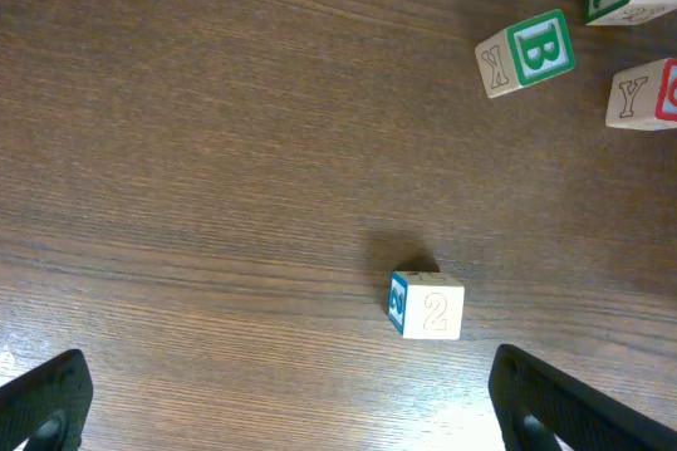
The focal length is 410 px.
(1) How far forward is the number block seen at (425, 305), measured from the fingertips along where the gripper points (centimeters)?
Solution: Approximately 10.1 cm
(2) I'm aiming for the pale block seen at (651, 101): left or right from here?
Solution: Right
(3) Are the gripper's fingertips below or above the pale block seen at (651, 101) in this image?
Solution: Below
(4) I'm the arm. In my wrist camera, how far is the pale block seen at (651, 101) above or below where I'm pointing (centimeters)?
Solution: Up: 3.9 cm
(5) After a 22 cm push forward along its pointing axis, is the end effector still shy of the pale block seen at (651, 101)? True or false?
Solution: False
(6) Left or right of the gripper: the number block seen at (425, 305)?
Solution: Right
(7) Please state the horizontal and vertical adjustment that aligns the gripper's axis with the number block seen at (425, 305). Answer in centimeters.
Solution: Right: 6.9 cm, then down: 5.8 cm
